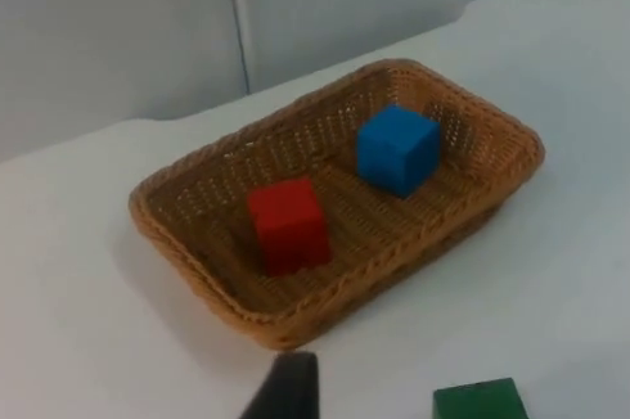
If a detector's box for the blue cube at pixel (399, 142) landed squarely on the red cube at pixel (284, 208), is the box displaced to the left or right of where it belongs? left
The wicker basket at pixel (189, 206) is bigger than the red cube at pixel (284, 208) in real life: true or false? true
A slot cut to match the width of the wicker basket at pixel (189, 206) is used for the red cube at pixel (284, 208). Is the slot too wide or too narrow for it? too wide
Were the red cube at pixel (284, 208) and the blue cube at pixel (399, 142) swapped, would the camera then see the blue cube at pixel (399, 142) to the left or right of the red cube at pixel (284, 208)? left
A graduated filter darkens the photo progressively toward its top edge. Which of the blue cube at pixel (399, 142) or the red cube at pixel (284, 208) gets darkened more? the blue cube
